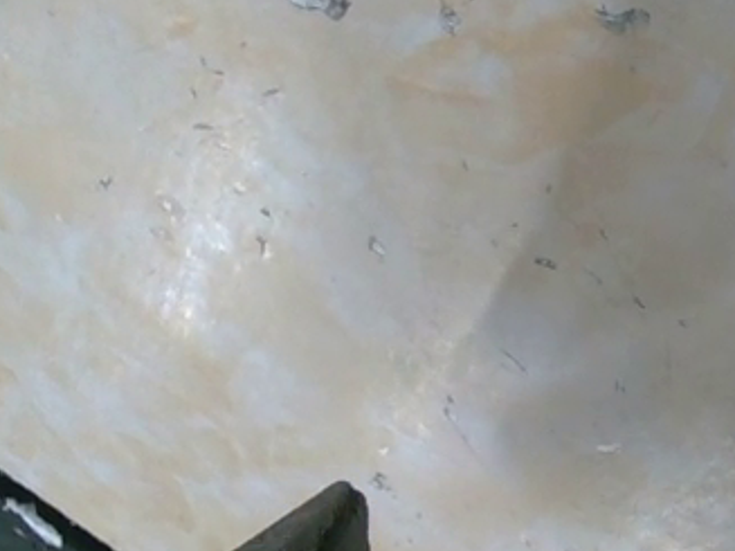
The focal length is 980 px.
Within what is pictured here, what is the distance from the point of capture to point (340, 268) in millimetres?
163

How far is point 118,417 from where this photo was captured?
0.720 ft

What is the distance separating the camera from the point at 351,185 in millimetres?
153

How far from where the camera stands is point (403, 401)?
0.171 metres

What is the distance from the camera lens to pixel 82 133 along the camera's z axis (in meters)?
0.178

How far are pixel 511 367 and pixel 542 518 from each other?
32 millimetres

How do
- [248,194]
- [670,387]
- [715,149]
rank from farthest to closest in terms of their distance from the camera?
[248,194] > [670,387] > [715,149]

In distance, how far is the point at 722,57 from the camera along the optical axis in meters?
0.112

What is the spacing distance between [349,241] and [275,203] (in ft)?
0.045

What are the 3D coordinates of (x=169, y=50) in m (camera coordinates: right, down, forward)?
(-0.028, -0.033, 0.158)

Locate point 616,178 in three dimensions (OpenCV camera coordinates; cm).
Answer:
(3.3, -1.3, 12.7)

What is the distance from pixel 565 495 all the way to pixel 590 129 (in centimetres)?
6.8

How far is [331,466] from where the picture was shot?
0.628 ft

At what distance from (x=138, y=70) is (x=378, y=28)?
45 mm

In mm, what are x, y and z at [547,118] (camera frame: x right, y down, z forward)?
(24, -21, 129)

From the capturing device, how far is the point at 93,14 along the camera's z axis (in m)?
0.163

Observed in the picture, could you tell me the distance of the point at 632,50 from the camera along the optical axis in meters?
0.118

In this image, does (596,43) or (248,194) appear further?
(248,194)

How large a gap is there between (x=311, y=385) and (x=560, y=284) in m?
0.058

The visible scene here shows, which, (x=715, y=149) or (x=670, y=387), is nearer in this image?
(x=715, y=149)

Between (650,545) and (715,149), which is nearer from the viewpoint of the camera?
(715,149)

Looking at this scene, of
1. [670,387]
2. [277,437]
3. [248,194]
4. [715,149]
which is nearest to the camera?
[715,149]
